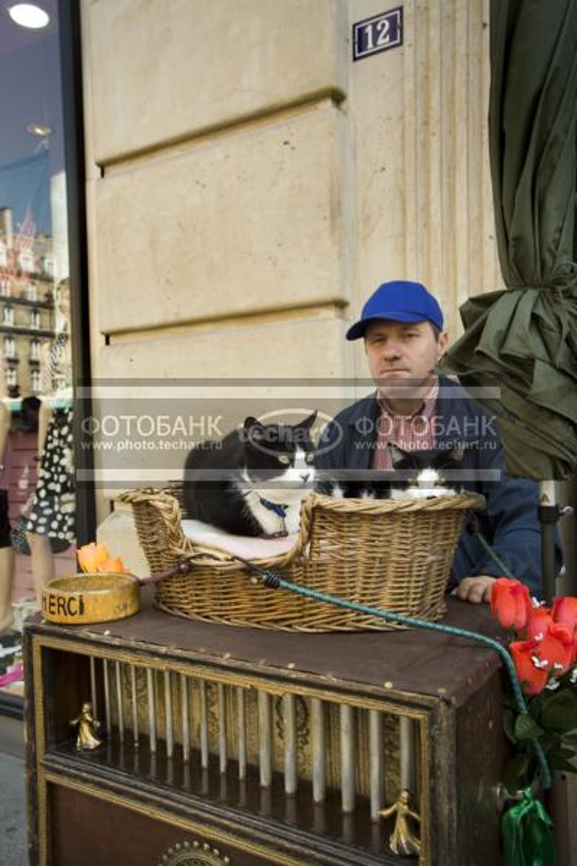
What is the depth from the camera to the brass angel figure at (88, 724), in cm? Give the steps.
Edges: (84, 702), (95, 750)
Real size across the line of sight ≈ 9.3 cm
Apparent size = √((95 − 84)² + (750 − 702)²) = 49 px
Focal length ≈ 620 px
Distance from the camera = focal length × real size ÷ apparent size = 620 × 9.3 ÷ 49 = 117.7 cm
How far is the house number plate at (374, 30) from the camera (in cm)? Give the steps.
Edges: (402, 6), (353, 61)
Real size across the line of sight ≈ 22.9 cm
Apparent size = √((402 − 353)² + (61 − 6)²) = 74 px
Distance from the camera = focal length × real size ÷ apparent size = 620 × 22.9 ÷ 74 = 191.9 cm
